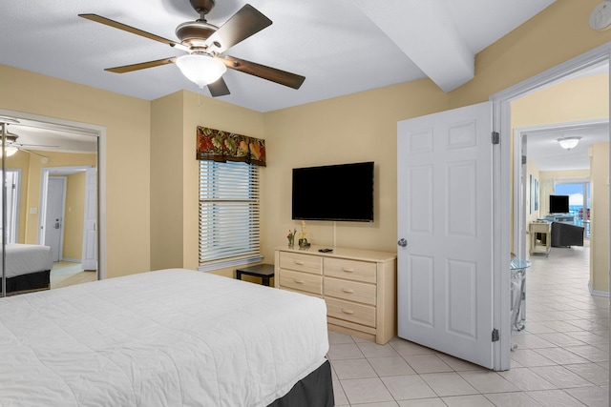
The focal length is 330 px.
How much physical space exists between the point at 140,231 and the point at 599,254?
6.25 metres

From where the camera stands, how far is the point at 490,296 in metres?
2.58

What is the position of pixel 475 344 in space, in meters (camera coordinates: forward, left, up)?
(2.66, -1.39, -1.15)

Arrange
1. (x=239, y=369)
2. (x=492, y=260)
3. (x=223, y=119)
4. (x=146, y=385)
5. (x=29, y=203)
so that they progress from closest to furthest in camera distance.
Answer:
(x=146, y=385), (x=239, y=369), (x=492, y=260), (x=29, y=203), (x=223, y=119)

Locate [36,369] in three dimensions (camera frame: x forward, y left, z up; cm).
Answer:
(113, 93, -58)

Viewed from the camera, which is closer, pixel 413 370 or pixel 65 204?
pixel 413 370

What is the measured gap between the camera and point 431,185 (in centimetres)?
297

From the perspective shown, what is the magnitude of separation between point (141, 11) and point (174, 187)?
2.00 m

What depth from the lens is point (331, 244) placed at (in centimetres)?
411

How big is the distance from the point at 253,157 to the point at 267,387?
3.36 m

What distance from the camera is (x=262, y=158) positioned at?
4.65 m

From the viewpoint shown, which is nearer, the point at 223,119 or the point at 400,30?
the point at 400,30

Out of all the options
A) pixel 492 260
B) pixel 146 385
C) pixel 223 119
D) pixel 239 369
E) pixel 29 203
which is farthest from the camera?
pixel 223 119

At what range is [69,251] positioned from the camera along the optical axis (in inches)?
134

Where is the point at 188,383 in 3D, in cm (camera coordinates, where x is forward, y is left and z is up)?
(126, 45, -70)

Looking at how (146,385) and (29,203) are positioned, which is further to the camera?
(29,203)

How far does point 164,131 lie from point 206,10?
2157 mm

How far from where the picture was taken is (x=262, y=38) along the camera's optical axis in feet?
8.40

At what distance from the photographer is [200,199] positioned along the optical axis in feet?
12.8

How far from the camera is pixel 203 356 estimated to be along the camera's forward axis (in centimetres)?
134

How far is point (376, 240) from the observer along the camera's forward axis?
3727mm

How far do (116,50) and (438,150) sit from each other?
9.54 feet

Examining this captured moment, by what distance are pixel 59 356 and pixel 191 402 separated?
20.7 inches
